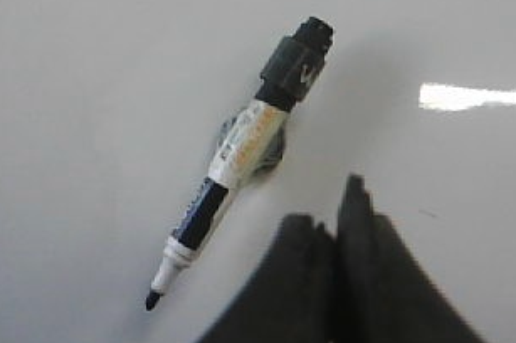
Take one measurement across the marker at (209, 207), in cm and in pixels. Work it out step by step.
True size: about 13.9 cm
Opposite edges: (148, 309), (321, 20)
Apparent size = sqrt((321 - 148)^2 + (309 - 20)^2) = 337 px
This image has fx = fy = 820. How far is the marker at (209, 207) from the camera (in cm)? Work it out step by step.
Distance from the camera = focal length * true size / apparent size = 820 * 13.9 / 337 = 33.8 cm
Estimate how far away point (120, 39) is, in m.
0.371
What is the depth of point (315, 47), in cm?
34.3
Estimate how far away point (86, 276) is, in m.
0.361
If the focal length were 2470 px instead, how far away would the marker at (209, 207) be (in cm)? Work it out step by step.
Distance from the camera = focal length * true size / apparent size = 2470 * 13.9 / 337 = 101.9 cm
